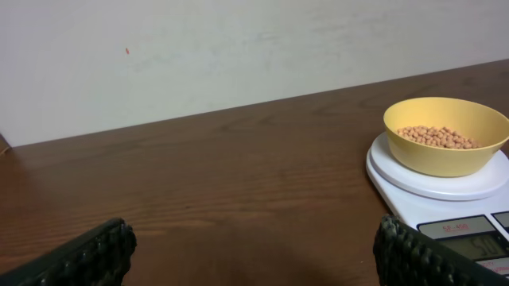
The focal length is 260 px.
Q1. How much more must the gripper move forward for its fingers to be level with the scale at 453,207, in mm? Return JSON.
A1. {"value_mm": 133}

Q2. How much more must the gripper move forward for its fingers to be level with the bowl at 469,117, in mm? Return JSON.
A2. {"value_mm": 222}

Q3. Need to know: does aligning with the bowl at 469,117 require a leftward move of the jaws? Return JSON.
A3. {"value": false}

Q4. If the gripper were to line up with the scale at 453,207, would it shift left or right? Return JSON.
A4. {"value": "right"}

